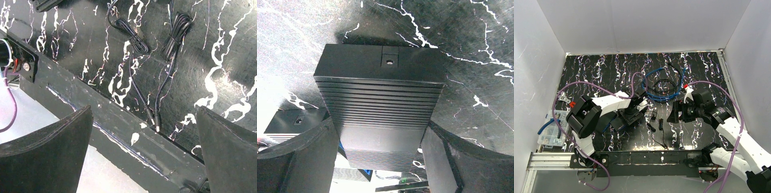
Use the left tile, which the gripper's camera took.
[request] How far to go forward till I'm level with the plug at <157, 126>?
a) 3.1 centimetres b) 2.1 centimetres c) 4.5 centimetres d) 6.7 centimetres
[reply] d
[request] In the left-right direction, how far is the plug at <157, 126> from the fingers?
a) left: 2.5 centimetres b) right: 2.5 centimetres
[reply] b
